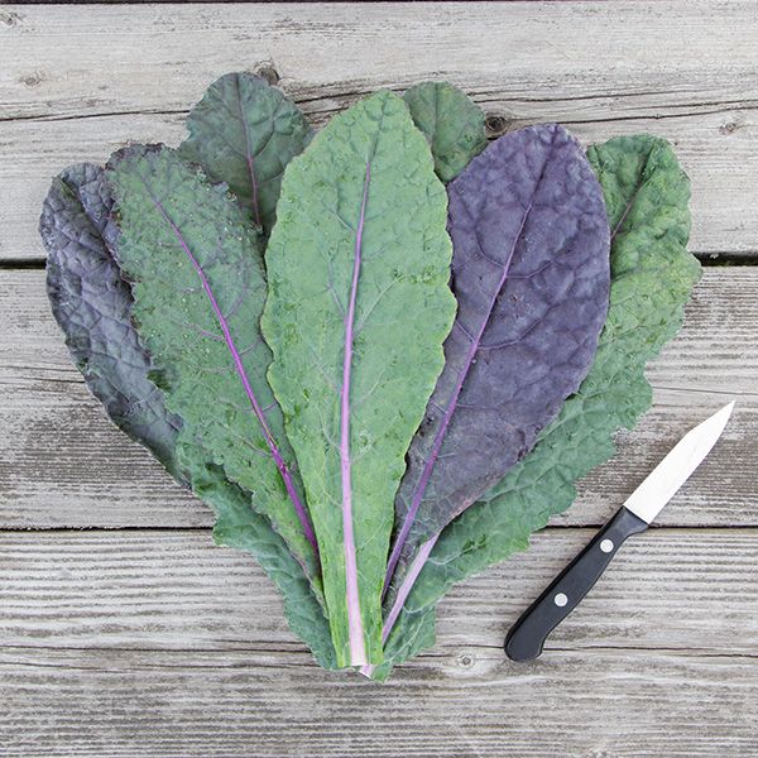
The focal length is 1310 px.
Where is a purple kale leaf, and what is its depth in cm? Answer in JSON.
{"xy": [508, 326], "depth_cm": 66.7}
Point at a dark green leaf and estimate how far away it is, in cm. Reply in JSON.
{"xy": [207, 330], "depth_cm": 66.3}
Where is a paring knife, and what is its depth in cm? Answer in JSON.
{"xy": [614, 538], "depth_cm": 72.8}
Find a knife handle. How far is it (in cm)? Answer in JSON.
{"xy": [570, 588], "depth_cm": 72.8}
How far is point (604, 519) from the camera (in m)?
0.749
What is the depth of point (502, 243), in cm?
66.5
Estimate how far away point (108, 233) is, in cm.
67.2
